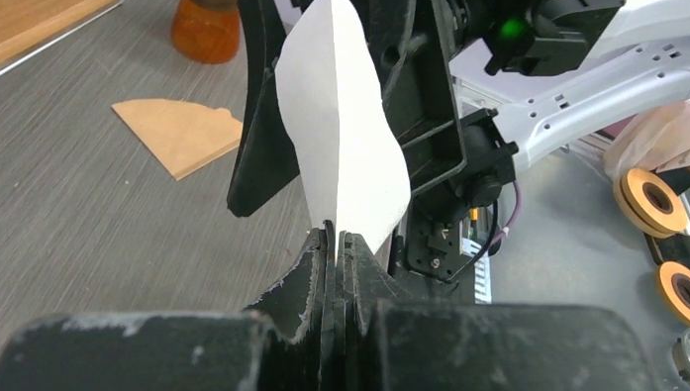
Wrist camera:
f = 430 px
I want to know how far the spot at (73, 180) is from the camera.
Looks like 16.1 in.
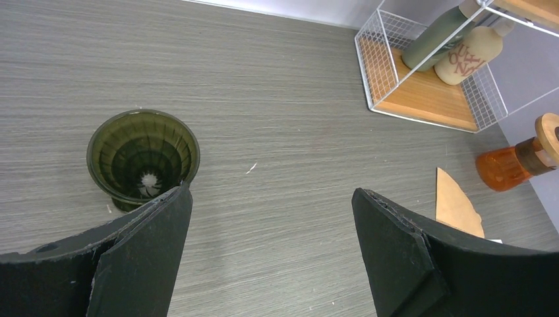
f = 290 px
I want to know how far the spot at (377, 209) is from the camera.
Looks like 4.5 in.
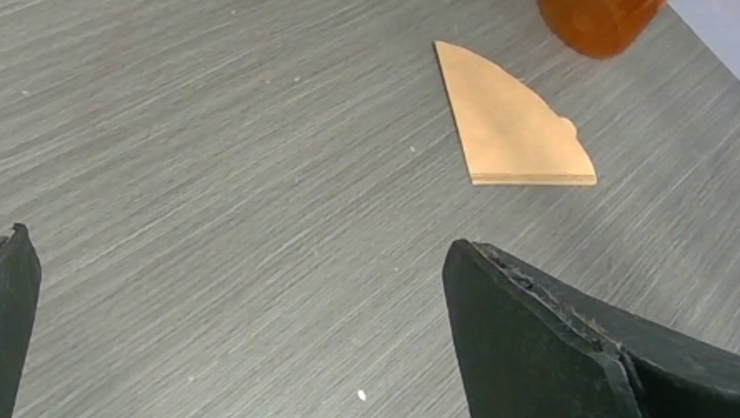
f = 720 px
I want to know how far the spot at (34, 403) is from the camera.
Looks like 12.7 in.
